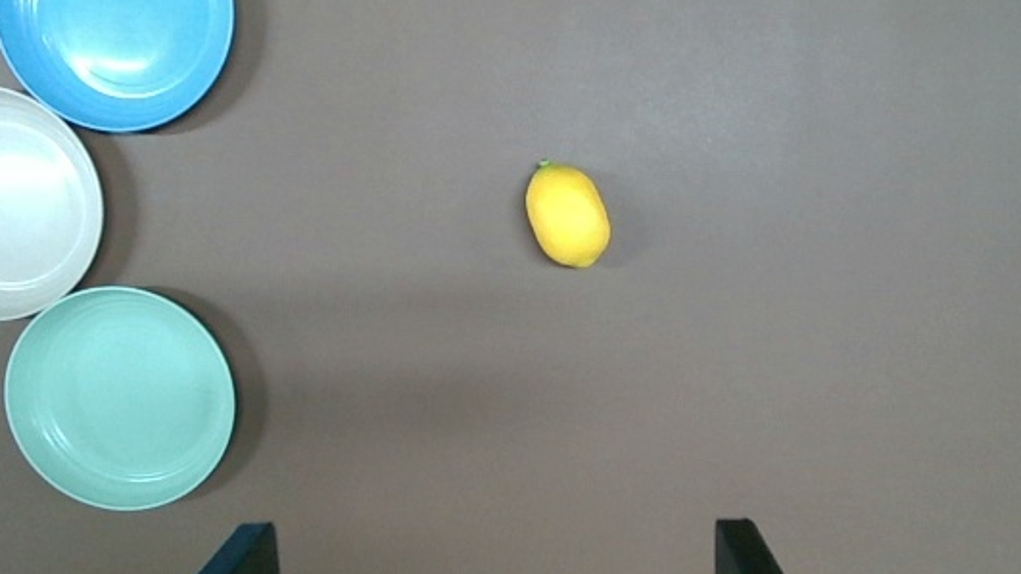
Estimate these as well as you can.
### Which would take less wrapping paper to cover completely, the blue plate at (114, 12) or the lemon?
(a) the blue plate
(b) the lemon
(b)

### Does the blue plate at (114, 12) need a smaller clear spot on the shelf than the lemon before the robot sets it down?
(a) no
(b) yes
(a)

